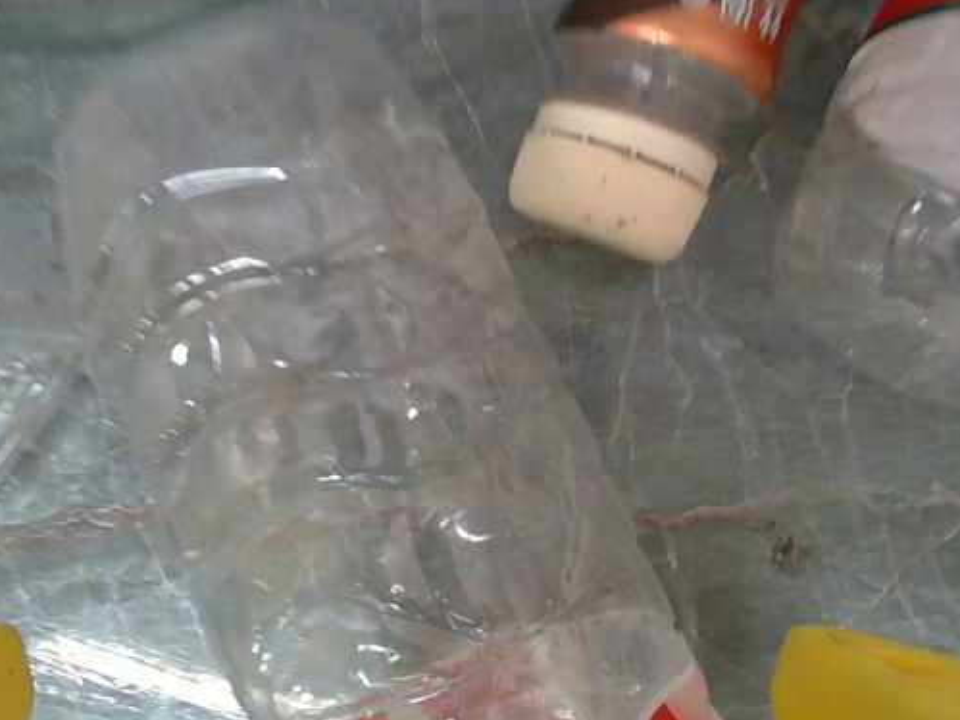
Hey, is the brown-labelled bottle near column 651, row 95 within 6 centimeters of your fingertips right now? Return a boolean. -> False
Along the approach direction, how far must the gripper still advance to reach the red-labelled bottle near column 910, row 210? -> 2.8 centimeters
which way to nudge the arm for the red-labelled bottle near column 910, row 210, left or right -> Right
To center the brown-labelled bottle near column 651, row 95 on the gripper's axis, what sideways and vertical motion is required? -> 3.8 centimeters to the right / 6.1 centimeters up
